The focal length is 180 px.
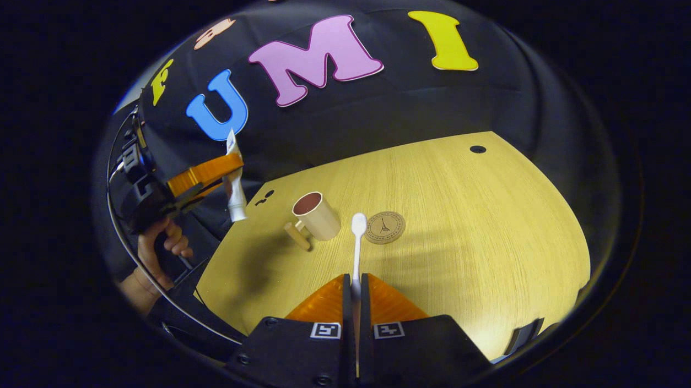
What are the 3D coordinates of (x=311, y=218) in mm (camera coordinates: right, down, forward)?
(-70, 57, 355)

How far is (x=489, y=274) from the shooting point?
0.18 m

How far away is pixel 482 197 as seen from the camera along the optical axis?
0.994ft

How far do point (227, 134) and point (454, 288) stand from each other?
2.870 feet

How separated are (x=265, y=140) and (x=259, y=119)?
10.8cm

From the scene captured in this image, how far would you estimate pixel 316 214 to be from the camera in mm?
354

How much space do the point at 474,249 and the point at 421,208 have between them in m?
0.16

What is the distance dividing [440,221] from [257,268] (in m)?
0.47

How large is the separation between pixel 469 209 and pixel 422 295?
21.5cm

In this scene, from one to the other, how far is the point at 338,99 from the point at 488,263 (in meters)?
0.61

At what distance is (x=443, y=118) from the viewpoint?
19.69 inches

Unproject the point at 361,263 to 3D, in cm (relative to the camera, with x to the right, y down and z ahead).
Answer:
(3.0, 14.9, 30.9)

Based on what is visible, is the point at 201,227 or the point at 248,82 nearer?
the point at 248,82

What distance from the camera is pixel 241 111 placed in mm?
503

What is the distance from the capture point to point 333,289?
0.11 meters

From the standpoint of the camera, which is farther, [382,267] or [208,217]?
[208,217]

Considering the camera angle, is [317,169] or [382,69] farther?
[317,169]

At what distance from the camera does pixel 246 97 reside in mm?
458

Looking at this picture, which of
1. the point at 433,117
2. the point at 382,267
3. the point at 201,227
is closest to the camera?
the point at 382,267

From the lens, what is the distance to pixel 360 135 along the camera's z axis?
1.969 ft

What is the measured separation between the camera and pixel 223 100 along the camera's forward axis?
452 millimetres

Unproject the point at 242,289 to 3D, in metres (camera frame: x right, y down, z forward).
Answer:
(-0.280, 0.289, 0.351)

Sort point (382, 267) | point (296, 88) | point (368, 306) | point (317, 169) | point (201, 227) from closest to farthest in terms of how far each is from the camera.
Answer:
point (368, 306)
point (382, 267)
point (296, 88)
point (317, 169)
point (201, 227)
